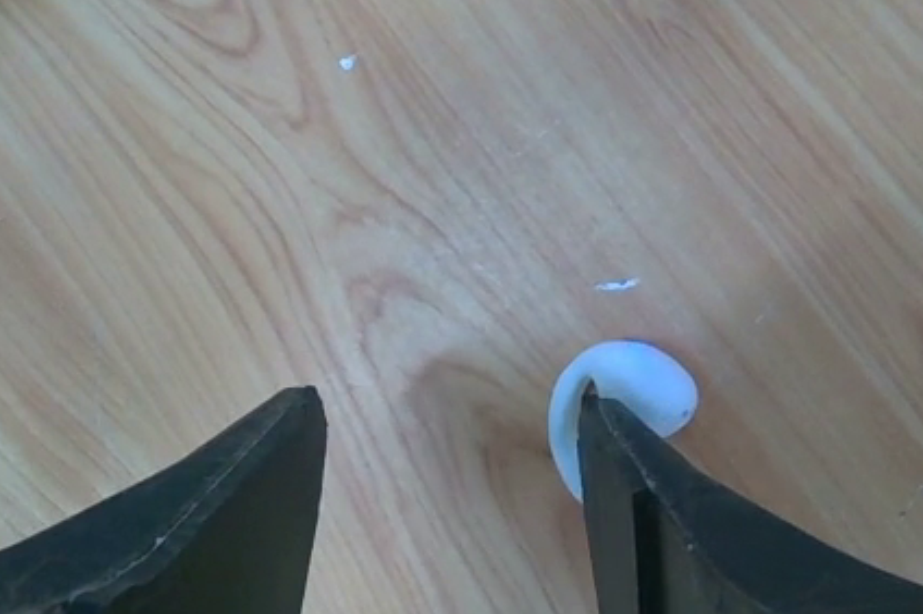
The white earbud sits 3.2 centimeters from the gripper's fingertips.
